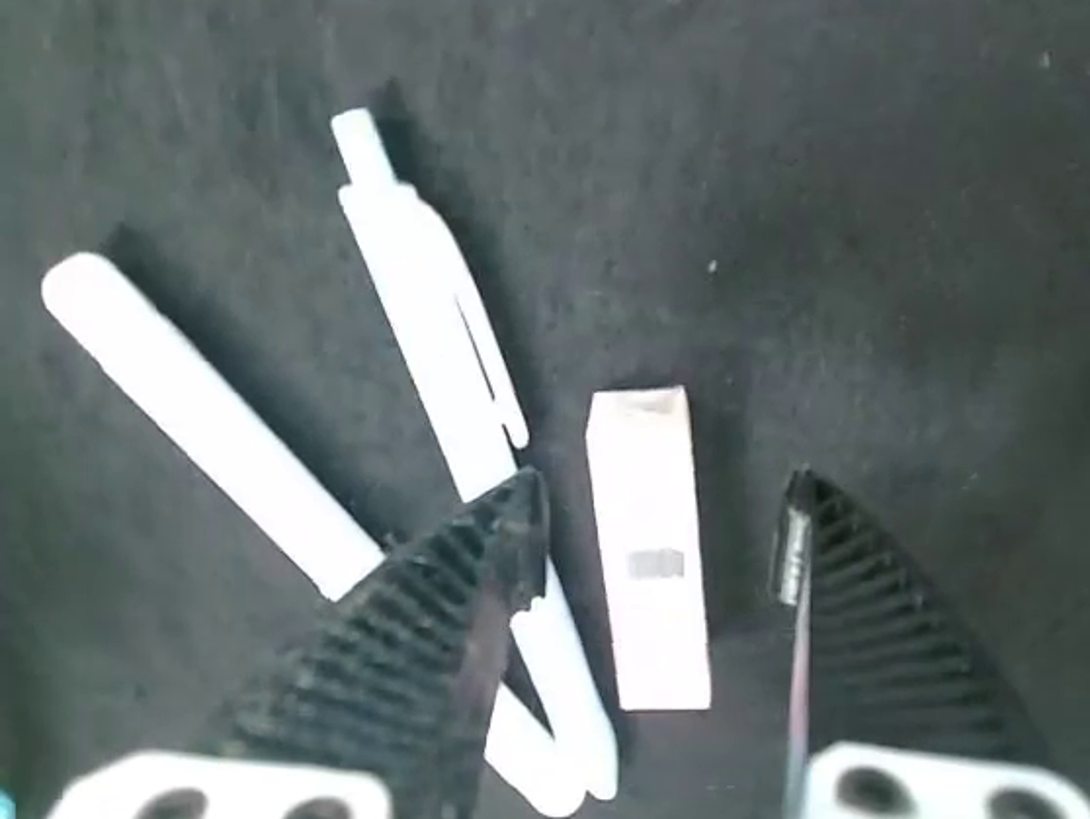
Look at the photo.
The estimated depth of the white pen from the camera is one hundred forty-two millimetres.
In reality, the white eraser is sixteen millimetres wide.
